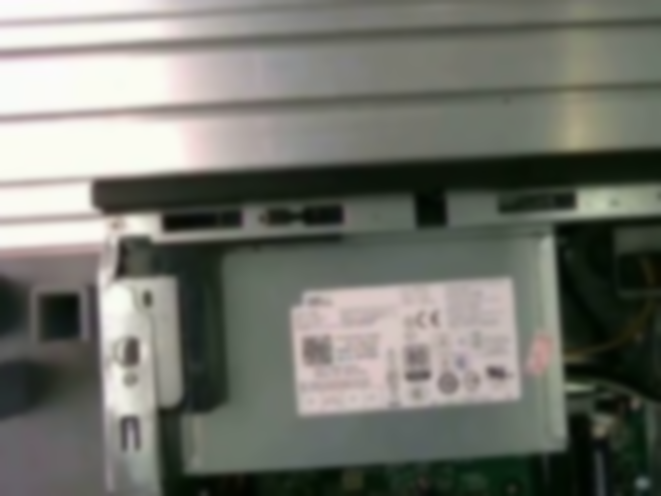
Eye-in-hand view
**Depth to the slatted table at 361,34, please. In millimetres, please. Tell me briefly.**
Somewhere near 389 mm.

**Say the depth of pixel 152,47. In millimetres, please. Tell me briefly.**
Maybe 391 mm.

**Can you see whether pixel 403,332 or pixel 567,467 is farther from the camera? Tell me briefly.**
Pixel 567,467.

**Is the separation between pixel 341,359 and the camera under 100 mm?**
No

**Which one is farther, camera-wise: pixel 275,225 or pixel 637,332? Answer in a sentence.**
I think pixel 637,332.

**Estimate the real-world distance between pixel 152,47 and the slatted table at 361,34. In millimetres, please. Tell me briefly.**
Estimated: 124 mm.

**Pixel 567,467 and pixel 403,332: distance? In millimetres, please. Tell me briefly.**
Close to 191 mm.

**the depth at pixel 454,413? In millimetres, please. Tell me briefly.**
Close to 220 mm.

